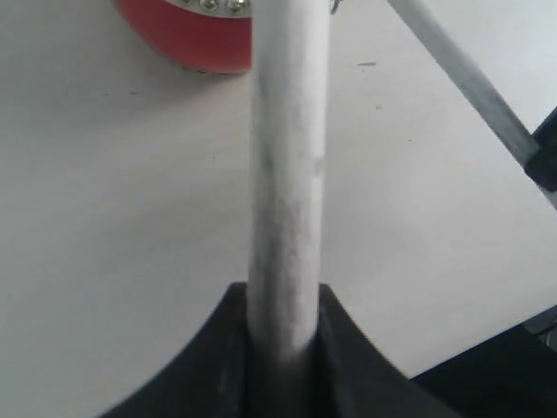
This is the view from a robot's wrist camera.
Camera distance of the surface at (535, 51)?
360 mm
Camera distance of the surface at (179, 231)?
308 mm
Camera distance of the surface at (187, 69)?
314 mm
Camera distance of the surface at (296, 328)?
90 mm
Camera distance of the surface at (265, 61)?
89 mm
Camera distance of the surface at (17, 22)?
297 mm
